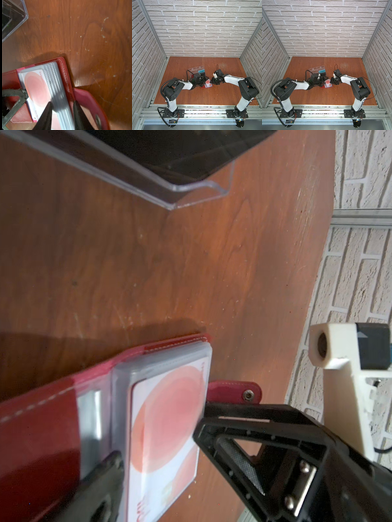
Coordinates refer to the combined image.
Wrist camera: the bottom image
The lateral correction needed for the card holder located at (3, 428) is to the left.
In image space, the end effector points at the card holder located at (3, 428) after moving up.
